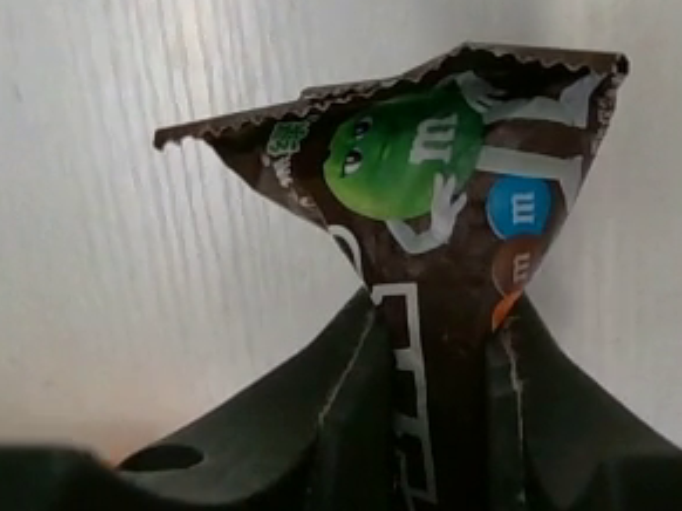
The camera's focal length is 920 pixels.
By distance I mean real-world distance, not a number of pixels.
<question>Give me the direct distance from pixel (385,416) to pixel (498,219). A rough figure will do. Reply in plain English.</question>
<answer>I get 3 cm.</answer>
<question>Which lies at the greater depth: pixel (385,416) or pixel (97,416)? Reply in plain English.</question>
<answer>Probably pixel (97,416).</answer>
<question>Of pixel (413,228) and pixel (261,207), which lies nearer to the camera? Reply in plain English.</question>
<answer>Pixel (413,228) is closer to the camera.</answer>
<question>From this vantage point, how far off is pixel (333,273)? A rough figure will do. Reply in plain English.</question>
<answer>Approximately 22 cm.</answer>
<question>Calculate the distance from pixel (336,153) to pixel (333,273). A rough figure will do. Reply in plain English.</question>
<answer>My estimate is 10 cm.</answer>
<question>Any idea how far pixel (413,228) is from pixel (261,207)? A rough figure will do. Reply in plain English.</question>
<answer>That's roughly 11 cm.</answer>
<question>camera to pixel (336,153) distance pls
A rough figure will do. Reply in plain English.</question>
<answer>That's 12 cm.</answer>
